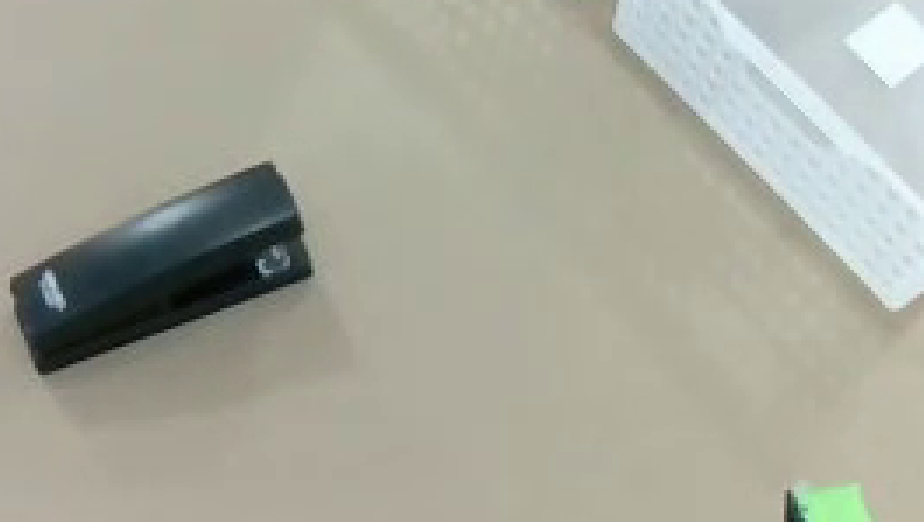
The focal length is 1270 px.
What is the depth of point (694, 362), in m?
0.52
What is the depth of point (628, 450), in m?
0.50
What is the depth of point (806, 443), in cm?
50.9
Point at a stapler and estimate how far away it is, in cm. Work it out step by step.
Location: (166, 268)
Edges: (20, 320), (298, 215)
Size in pixels = √((298 − 20)² + (320 − 215)²) = 297 px
Real size ≈ 11.4 cm
Distance = focal length × real size / size in pixels = 1270 × 11.4 / 297 = 48.7 cm
